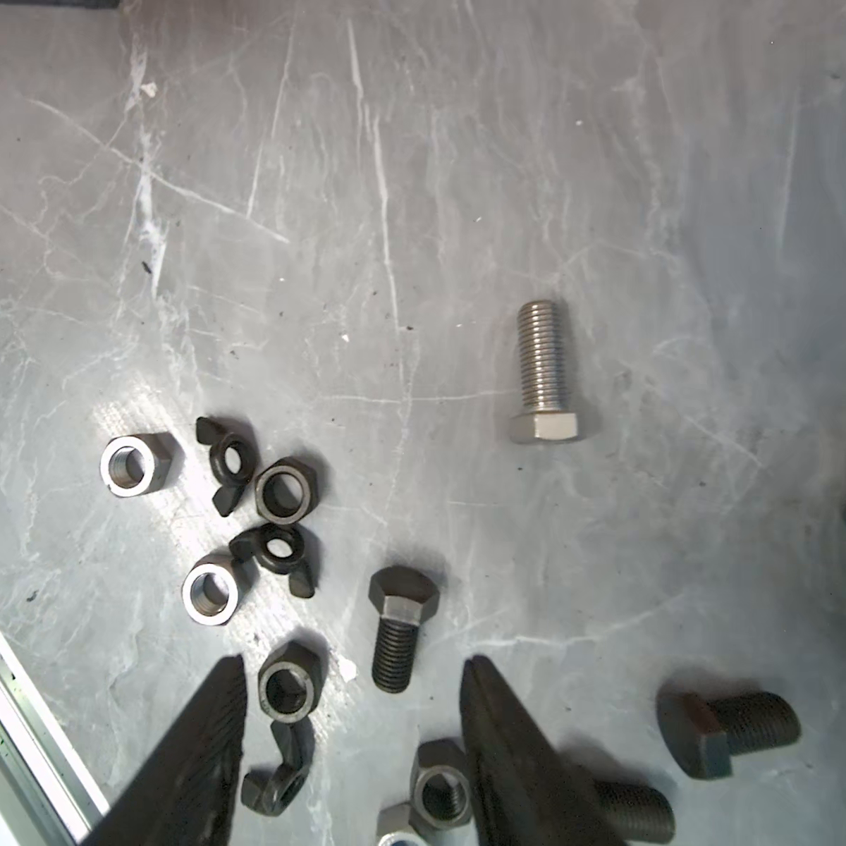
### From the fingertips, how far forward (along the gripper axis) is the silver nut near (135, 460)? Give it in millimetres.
117 mm along the approach axis.

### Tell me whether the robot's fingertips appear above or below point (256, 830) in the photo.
In the photo, the robot's fingertips are above point (256, 830).

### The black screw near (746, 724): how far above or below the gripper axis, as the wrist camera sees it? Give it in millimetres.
A correction of 79 mm down.

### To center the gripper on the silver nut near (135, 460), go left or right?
The answer is left.

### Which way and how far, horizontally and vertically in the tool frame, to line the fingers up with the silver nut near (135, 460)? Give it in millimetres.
The gripper should go 93 mm to the left and 24 mm down.

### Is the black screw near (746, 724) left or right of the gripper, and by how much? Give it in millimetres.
It's 139 mm to the right.

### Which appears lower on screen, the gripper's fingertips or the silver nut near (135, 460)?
In the frame, the gripper's fingertips appear lower than the silver nut near (135, 460).

